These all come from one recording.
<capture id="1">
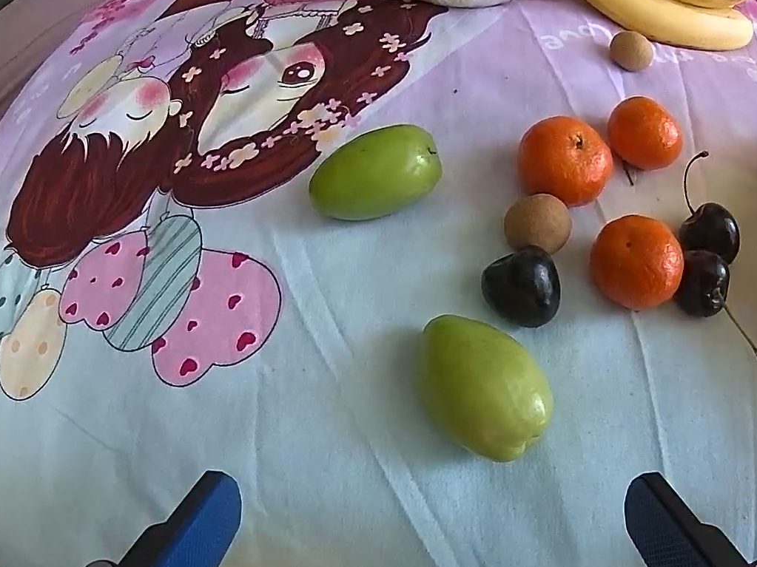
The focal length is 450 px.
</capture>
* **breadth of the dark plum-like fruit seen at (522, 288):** 2.8 cm.
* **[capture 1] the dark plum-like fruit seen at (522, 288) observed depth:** 15.6 cm.
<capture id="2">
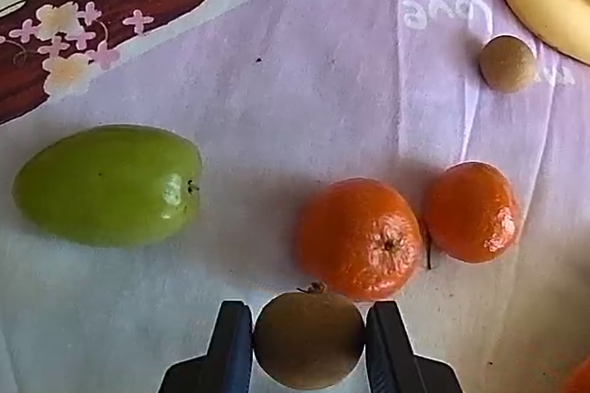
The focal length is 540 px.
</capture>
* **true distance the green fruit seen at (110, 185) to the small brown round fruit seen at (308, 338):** 6.8 cm.
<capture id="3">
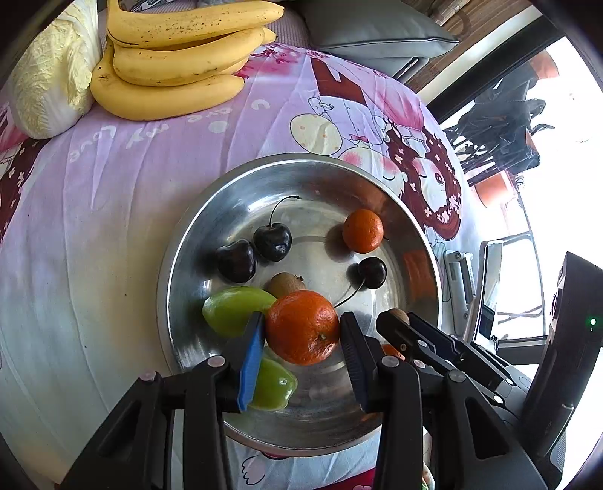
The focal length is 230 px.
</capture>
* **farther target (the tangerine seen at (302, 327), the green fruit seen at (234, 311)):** The green fruit.
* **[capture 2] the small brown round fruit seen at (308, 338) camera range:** 11.7 cm.
